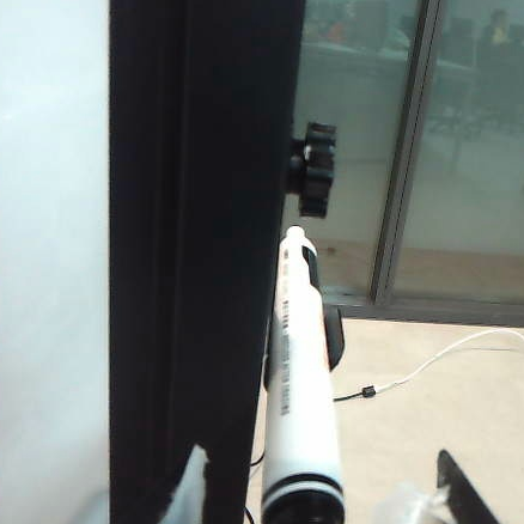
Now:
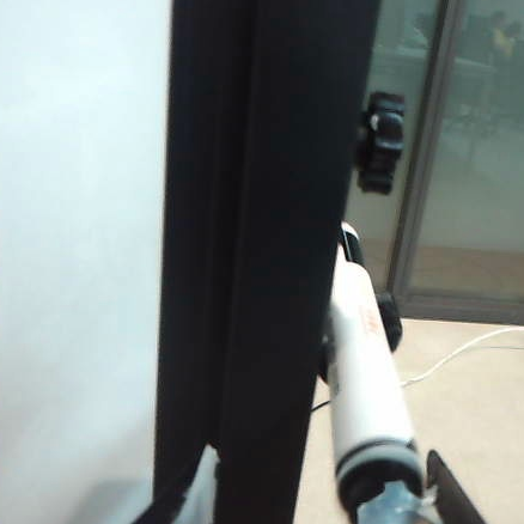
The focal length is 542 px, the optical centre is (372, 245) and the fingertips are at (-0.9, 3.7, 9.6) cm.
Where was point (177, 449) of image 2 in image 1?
[130, 461]
